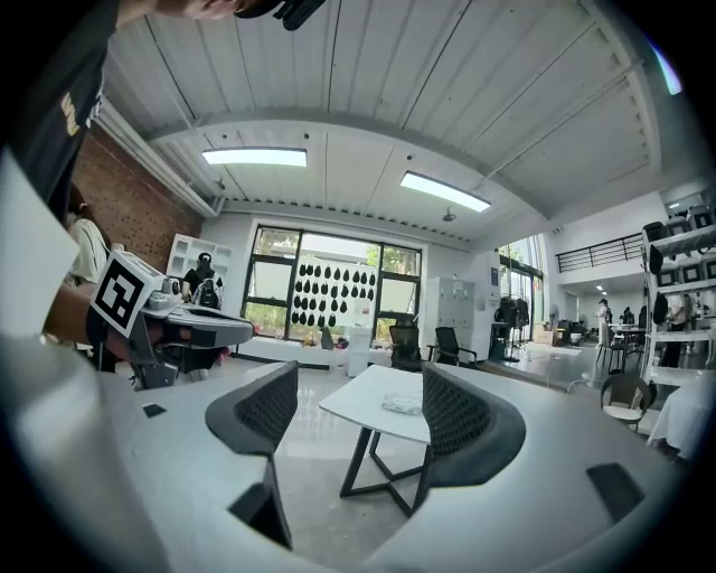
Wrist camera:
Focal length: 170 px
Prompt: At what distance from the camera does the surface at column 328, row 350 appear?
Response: The surface at column 328, row 350 sits about 2.80 meters away.

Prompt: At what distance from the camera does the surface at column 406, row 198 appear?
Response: The surface at column 406, row 198 sits about 2.43 meters away.

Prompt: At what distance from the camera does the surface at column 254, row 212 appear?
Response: The surface at column 254, row 212 sits about 2.78 meters away.

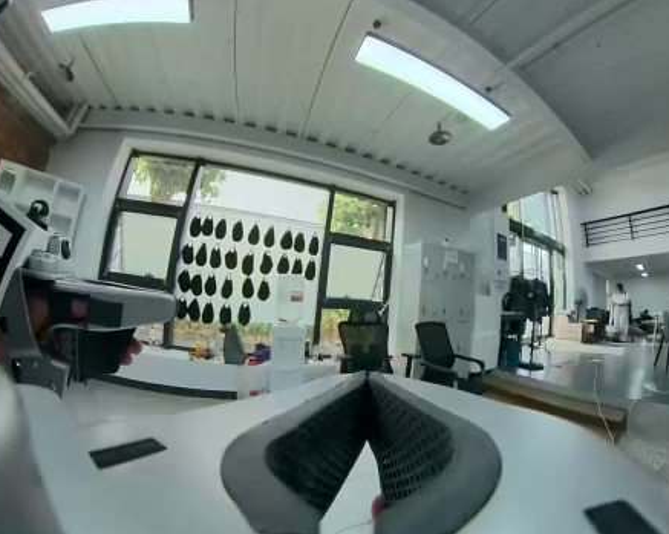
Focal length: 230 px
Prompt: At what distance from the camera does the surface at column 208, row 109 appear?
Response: The surface at column 208, row 109 sits about 2.07 meters away.

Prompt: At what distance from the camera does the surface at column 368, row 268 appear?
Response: The surface at column 368, row 268 sits about 3.11 meters away.

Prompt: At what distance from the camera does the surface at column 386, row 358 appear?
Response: The surface at column 386, row 358 sits about 2.08 meters away.

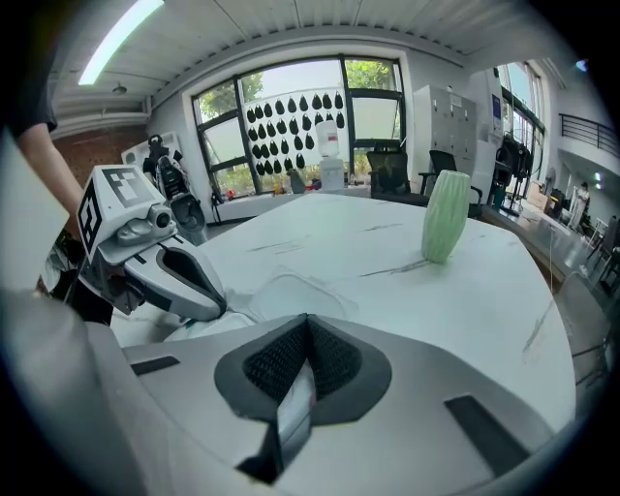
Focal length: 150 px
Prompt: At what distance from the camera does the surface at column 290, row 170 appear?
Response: The surface at column 290, row 170 sits about 2.21 meters away.

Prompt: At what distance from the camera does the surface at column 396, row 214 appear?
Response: The surface at column 396, row 214 sits about 0.34 meters away.

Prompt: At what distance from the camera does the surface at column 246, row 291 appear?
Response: The surface at column 246, row 291 sits about 0.18 meters away.

